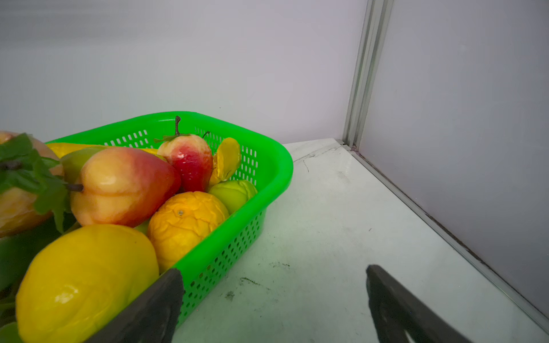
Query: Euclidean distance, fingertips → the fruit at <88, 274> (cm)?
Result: 9.2 cm.
